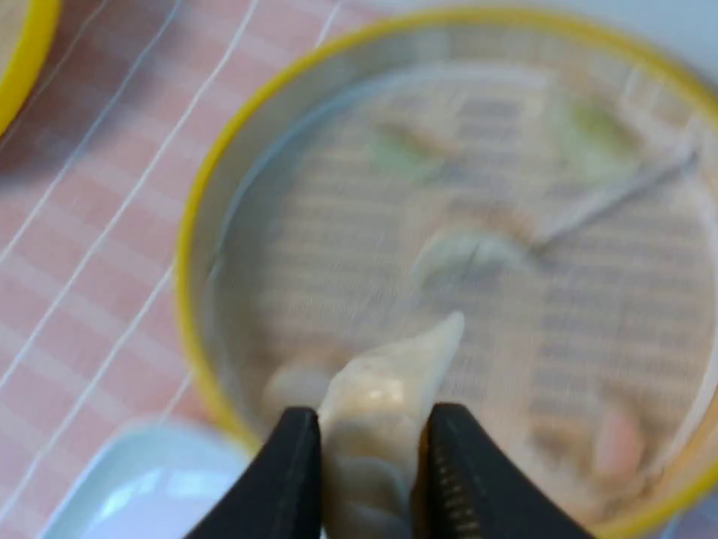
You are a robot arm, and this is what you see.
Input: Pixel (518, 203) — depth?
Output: 32.3 cm.
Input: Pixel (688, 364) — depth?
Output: 29.4 cm.
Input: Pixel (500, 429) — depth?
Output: 30.2 cm.
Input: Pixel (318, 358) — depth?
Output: 31.2 cm.
